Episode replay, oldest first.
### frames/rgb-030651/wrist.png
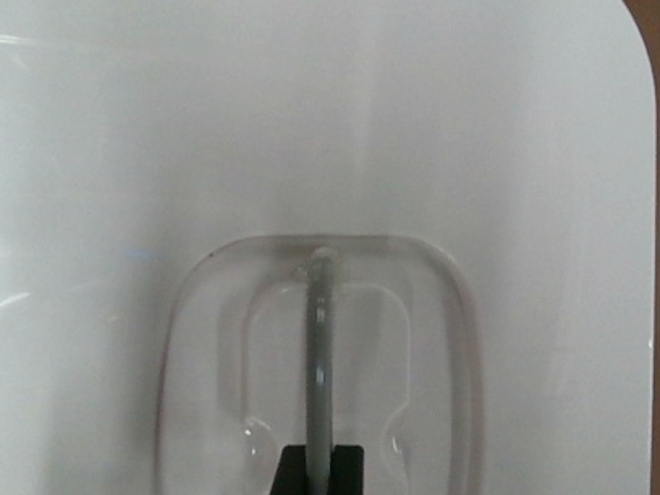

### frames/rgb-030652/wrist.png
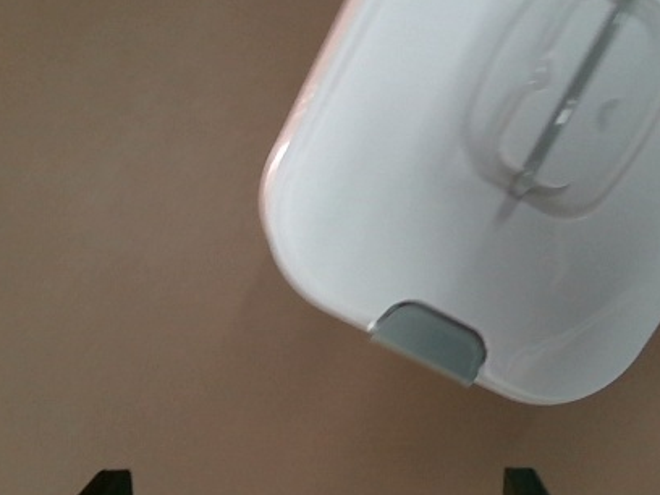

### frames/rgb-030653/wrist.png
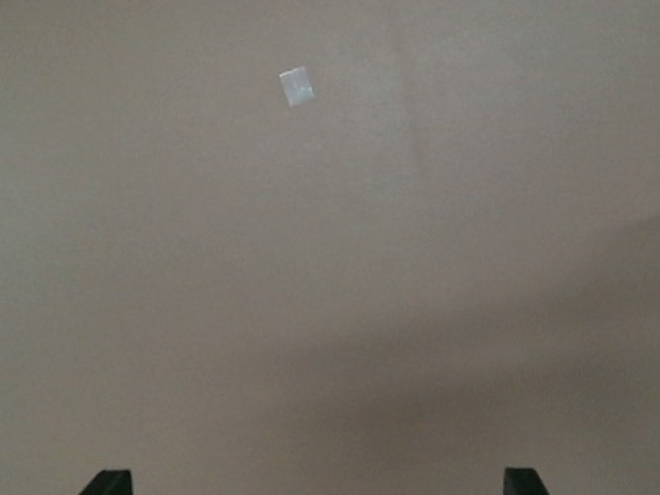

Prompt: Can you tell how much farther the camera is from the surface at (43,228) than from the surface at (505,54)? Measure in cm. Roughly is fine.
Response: The camera's distance to the surface at (43,228) is greater than its distance to the surface at (505,54) by 9 centimeters.

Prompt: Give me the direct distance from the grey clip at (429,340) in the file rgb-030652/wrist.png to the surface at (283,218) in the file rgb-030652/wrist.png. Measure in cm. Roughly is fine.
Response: The real-world distance between the grey clip at (429,340) in the file rgb-030652/wrist.png and the surface at (283,218) in the file rgb-030652/wrist.png is approximately 10 centimeters.

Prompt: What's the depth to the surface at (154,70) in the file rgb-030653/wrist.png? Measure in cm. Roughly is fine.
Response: The surface at (154,70) in the file rgb-030653/wrist.png sits 52 centimeters from the camera.

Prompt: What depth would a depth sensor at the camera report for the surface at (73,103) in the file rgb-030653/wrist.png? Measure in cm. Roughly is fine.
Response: The z-distance from the camera to the surface at (73,103) in the file rgb-030653/wrist.png is 54 centimeters.

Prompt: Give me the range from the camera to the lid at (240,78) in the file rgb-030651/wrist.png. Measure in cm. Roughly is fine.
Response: The distance between the lens and the lid at (240,78) in the file rgb-030651/wrist.png is 20 centimeters.

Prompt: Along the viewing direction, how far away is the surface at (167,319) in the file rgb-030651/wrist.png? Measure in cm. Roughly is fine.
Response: Relative to the camera, the surface at (167,319) in the file rgb-030651/wrist.png sits at a depth of 20 centimeters.

